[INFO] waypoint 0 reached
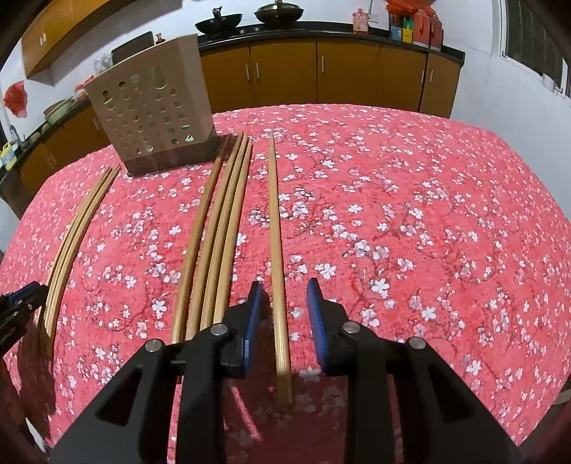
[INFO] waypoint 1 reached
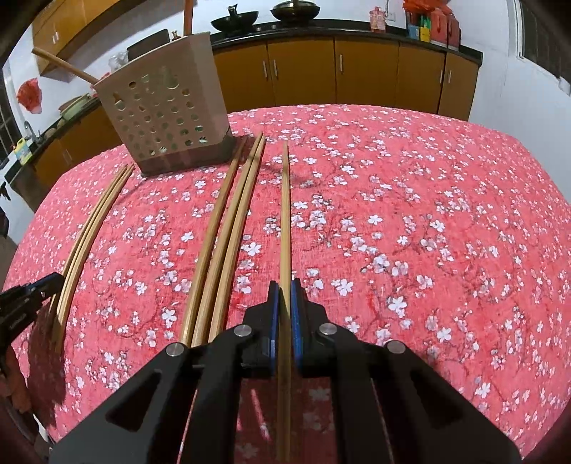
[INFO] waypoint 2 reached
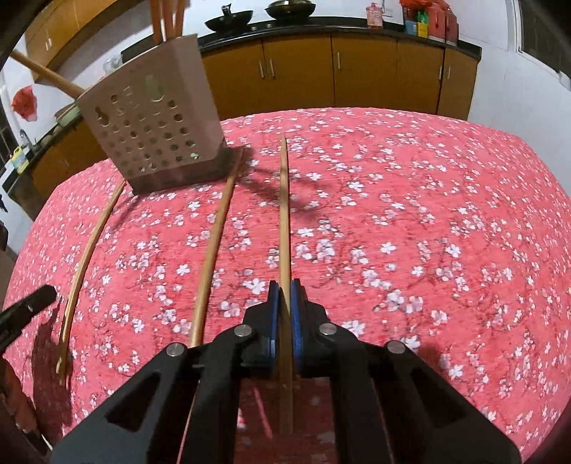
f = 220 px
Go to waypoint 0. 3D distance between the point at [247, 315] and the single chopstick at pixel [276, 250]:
0.064 meters
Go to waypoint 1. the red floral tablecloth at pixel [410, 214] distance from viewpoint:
0.156 meters
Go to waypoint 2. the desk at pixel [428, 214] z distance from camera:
0.152 meters
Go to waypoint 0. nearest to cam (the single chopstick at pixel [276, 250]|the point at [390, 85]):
the single chopstick at pixel [276, 250]
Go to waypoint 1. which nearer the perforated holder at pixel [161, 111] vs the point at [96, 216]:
the perforated holder at pixel [161, 111]
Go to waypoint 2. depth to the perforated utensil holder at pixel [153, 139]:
0.167 meters
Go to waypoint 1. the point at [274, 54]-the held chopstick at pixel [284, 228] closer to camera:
the held chopstick at pixel [284, 228]
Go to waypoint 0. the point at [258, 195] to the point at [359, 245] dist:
0.093 meters
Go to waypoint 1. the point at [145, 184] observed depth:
0.227 meters
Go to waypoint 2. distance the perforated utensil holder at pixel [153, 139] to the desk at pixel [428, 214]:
0.251 meters
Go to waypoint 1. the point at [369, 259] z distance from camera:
0.137 meters
